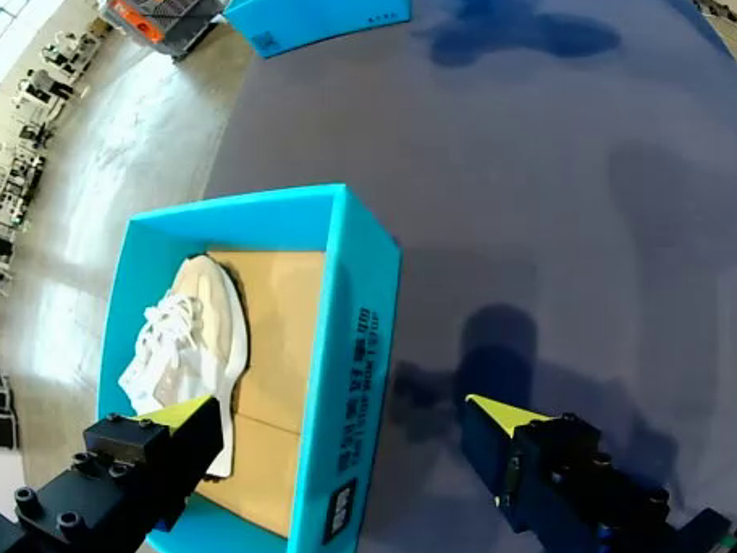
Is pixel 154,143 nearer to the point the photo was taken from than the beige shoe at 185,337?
no
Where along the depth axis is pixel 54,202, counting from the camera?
118.4 inches
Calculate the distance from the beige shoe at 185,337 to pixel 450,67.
19.0 inches
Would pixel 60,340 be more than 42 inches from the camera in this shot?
yes
